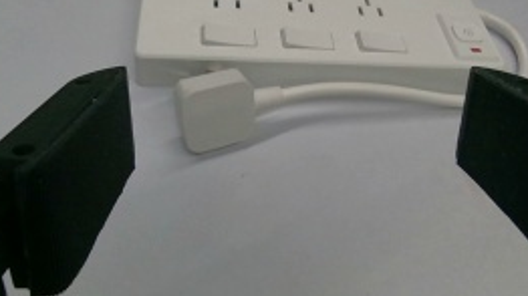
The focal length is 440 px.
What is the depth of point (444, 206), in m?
0.21
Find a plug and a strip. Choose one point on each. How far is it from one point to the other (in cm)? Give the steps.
Plug: pixel (214, 111), depth: about 20.4 cm
Strip: pixel (315, 23), depth: about 25.1 cm
Difference across the image: about 7.1 cm
Depth difference = 25.1 - 20.4 = 4.7 cm
Total distance = sqrt(difference across the image^2 + depth difference^2) = sqrt(7.1^2 + 4.7^2) = 8.5 cm
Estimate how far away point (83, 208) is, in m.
0.08
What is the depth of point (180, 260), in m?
0.18
